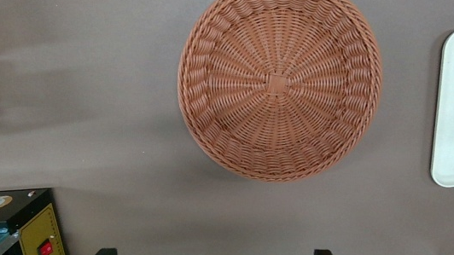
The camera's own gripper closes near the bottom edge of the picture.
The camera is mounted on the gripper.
Query: How far forward along the gripper's axis does the basket located at (280, 78) sit relative to the gripper's fingertips (cm)?
Result: 37.0cm
Query: The basket located at (280, 78): lateral and vertical shift needed to align the TCP (cm)?
Result: right by 7.2cm; up by 10.2cm
